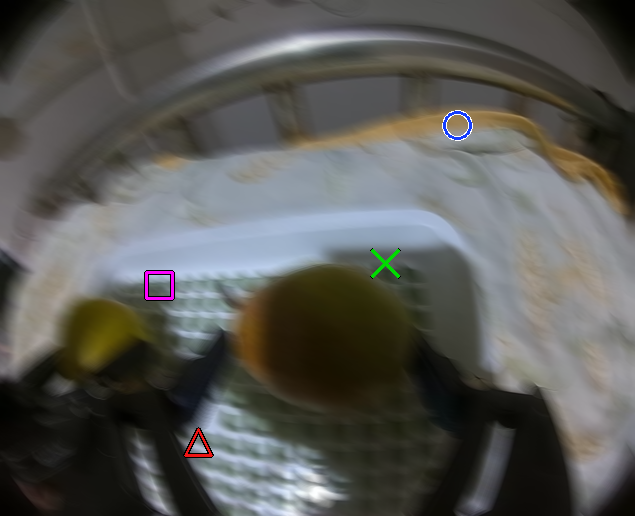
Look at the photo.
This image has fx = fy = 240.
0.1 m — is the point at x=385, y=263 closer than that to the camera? no
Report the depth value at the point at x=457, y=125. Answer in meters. roughly 0.193 m
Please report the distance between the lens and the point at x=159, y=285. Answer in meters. roughly 0.177 m
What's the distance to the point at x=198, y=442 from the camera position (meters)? roughly 0.110 m
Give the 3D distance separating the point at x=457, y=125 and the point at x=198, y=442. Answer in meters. roughly 0.349 m
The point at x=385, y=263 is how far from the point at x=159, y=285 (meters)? roughly 0.180 m
